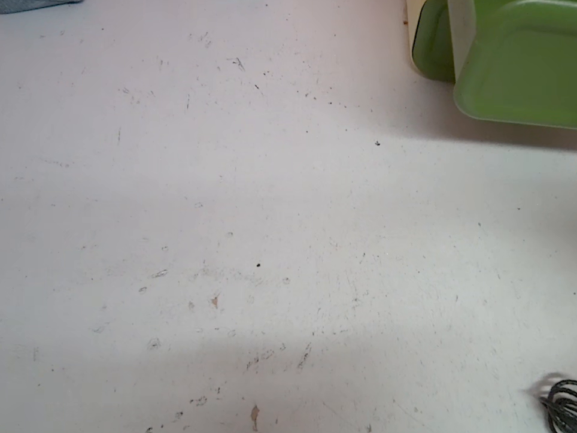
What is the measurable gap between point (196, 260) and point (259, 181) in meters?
0.066

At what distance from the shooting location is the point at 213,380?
0.209 meters

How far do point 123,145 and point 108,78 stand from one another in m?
0.068

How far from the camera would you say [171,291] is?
0.237 m

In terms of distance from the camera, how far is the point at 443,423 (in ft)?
0.618

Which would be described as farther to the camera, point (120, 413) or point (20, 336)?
point (20, 336)

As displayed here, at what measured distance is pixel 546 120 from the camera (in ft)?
0.698

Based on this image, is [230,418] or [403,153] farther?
[403,153]

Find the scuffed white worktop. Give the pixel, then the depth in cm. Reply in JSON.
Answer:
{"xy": [230, 226], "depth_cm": 26.0}

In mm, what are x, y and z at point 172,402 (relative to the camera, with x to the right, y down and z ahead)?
(-53, 84, 204)

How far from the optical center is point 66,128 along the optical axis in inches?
12.15

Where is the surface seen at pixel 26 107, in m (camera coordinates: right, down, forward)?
(-0.172, -0.068, 0.319)

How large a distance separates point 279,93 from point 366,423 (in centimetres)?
23.7

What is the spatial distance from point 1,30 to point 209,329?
0.966 ft

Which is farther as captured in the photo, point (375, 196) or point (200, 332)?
point (375, 196)

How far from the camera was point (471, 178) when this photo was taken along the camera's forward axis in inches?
10.97

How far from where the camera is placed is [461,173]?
282 millimetres

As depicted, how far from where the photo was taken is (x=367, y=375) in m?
0.204
